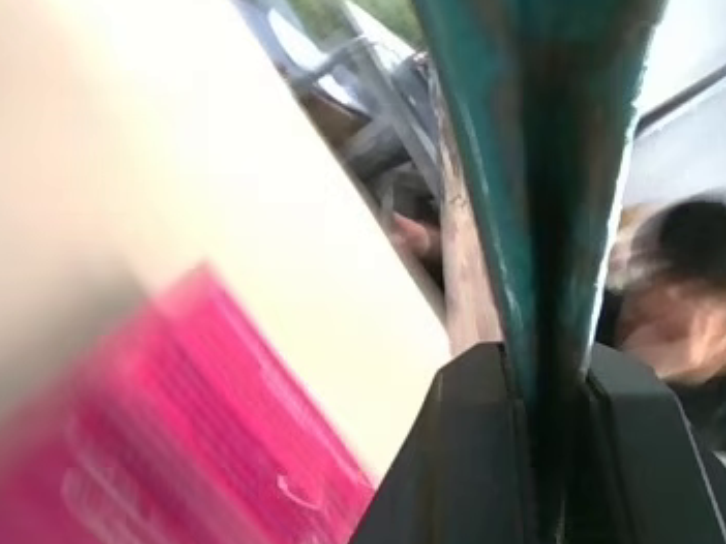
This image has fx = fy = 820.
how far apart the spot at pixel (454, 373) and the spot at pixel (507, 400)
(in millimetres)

The distance is about 8 millimetres.

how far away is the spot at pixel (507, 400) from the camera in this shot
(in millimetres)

75 millimetres or so.

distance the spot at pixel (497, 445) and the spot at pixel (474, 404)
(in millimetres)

Approximately 6 millimetres.

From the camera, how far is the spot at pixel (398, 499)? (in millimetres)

I'd say 67 millimetres.

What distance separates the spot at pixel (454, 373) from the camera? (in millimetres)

About 82 millimetres.

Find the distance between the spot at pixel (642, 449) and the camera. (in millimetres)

The spot at pixel (642, 449) sits about 66 millimetres away.

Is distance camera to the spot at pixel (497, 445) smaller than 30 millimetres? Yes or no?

No

